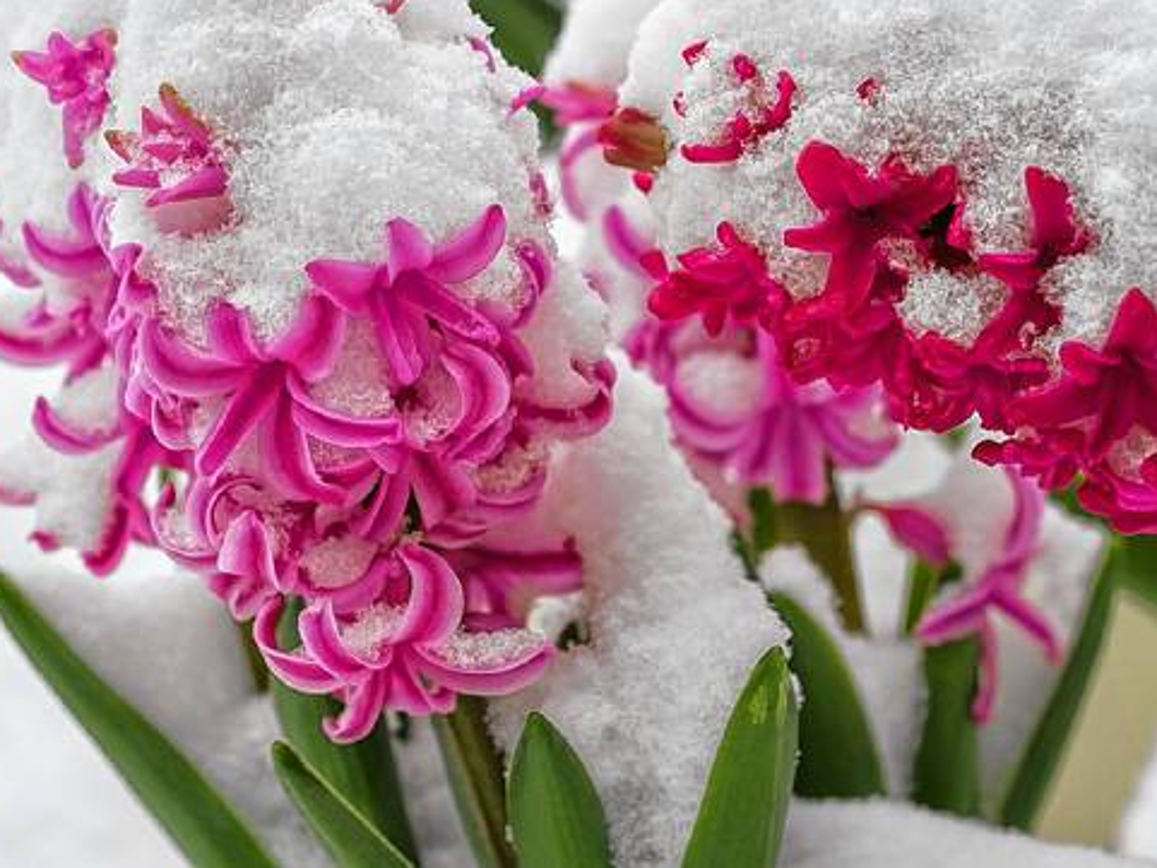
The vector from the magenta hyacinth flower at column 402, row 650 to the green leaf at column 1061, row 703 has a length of 19.3 centimeters.
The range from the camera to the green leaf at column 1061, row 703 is 55.7 centimeters.
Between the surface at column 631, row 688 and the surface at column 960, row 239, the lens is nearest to the surface at column 960, row 239.
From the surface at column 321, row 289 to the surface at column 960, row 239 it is 7.6 centimeters.
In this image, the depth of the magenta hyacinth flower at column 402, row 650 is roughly 39.7 centimeters.
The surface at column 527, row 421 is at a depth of 40.1 centimeters.
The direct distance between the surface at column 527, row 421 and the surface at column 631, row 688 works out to 5.5 centimeters.
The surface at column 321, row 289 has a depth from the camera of 37.0 centimeters.
